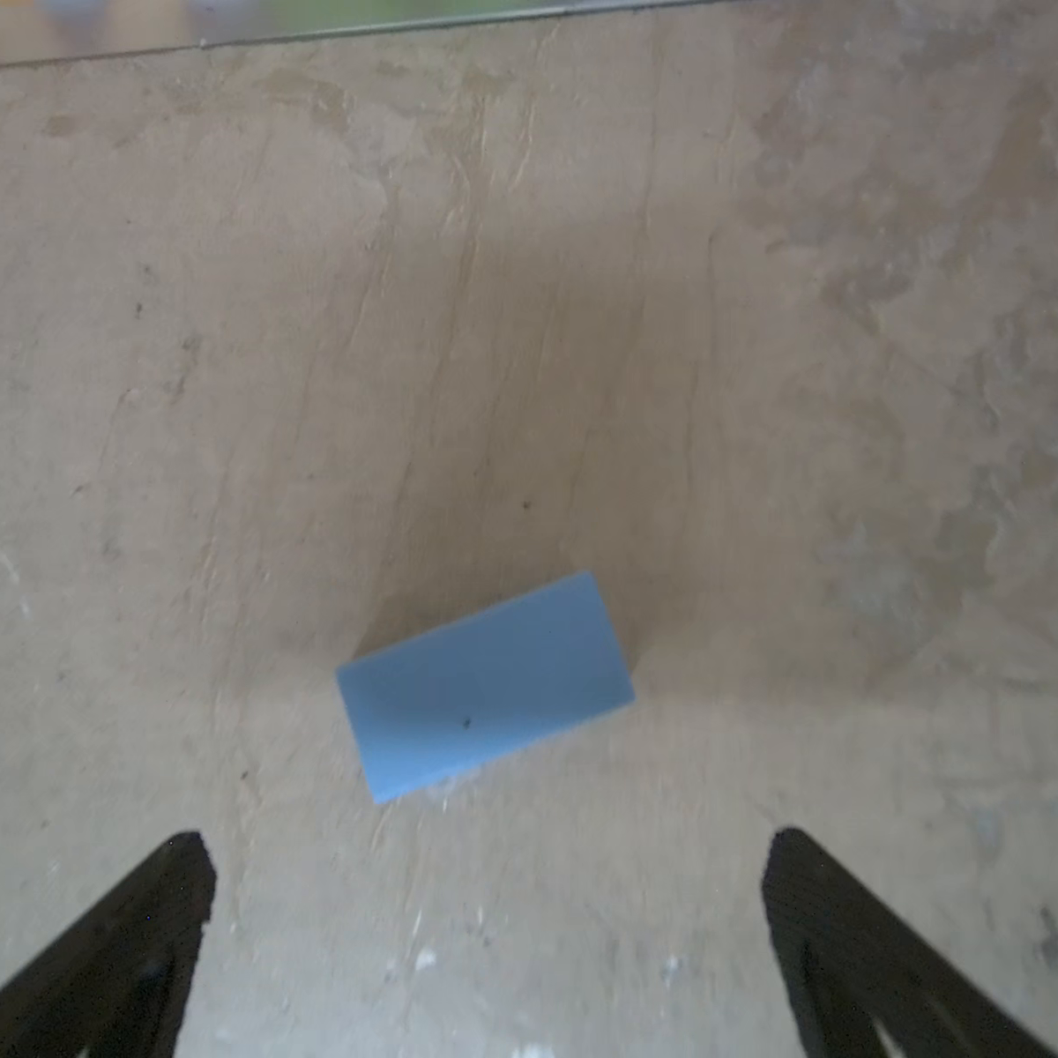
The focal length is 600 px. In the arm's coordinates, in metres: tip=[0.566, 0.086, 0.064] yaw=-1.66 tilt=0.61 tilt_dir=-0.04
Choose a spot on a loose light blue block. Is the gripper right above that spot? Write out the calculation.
Loose light blue block: pixel (486, 687)
Going straight down, the gripper lands at: (489, 786)
Offset right in the image ≈ 0.000 m
Offset up in the image ≈ 0.023 m
Image right, in the arm's axes = (cos(yaw), sin(yaw)) = (cos(-1.66), sin(-1.66)) = (-0.089, -0.996)
Image up, in the arm's axes = (-sin(yaw), cos(yaw)) = (0.996, -0.089)
Move = offset right × image right + offset up × image up = 0.000 × (-0.089, -0.996) + 0.023 × (0.996, -0.089) = (0.023, -0.002) m
Target = tip + move = (0.566, 0.086) + (0.023, -0.002) = (0.589, 0.084) m
Distance to move = √(0.023² + (-0.002)²) = 0.023 m
Lined up (within 0.02 m)? 0.023 ≥ 0.02, so no
